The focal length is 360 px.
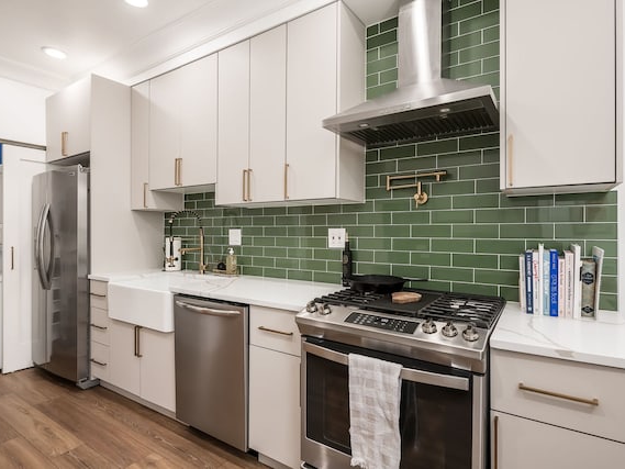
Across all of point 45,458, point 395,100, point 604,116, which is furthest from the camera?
point 45,458

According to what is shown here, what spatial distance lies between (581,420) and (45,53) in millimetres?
4269

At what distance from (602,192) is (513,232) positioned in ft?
1.28

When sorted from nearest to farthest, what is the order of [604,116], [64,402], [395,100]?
[604,116] → [395,100] → [64,402]

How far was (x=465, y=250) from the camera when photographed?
6.19 feet

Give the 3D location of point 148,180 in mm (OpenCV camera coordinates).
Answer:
(-1332, -439, 2991)

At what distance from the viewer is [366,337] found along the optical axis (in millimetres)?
1397

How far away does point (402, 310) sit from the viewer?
4.77 feet

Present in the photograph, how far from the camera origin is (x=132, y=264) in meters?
3.13

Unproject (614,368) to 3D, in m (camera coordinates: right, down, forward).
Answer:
(0.89, 0.40, 1.04)

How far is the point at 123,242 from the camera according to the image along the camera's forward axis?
3.07 metres

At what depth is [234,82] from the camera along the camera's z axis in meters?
2.44

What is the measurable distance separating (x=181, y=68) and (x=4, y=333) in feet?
8.79

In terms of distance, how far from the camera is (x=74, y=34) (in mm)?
2817

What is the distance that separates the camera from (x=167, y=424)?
2.31 meters

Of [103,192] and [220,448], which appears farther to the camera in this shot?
[103,192]

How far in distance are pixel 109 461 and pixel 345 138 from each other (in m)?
2.14

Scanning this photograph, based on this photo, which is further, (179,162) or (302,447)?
(179,162)

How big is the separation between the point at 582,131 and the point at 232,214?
2.28m

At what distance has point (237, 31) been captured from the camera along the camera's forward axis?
99.8 inches

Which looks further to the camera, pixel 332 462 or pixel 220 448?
pixel 220 448

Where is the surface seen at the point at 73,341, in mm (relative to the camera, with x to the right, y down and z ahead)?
(-1854, 826, 2861)

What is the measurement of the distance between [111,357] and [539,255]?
9.33 ft
